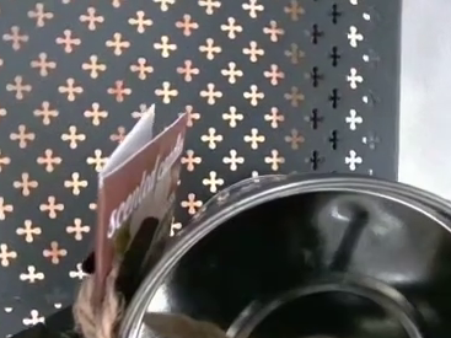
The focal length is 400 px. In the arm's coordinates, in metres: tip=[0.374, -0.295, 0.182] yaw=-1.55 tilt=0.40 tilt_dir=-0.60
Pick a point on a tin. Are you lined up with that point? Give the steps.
Tin: at (345, 316)
Where the gripper would land: (305, 284)
Error right in the picture ~ 0.003 m
Error up in the picture ~ -0.004 m
Picture right, in the arm's axes = (cos(yaw), sin(yaw)) = (cos(-1.55), sin(-1.55)) = (0.021, -1.000)
Picture up, in the arm's axes = (-sin(yaw), cos(yaw)) = (1.000, 0.021)
Move = error right * picture right + error up * picture up = 0.003 * (0.021, -1.000) + (-0.004) * (1.000, 0.021) = (-0.004, -0.003) m
New position = tip + move = (0.374, -0.295) + (-0.004, -0.003) = (0.370, -0.298) m
Distance to move = sqrt((-0.004)**2 + (-0.003)**2) = 0.005 m
Lined up (within 0.02 m)? 0.005 < 0.02, so yes
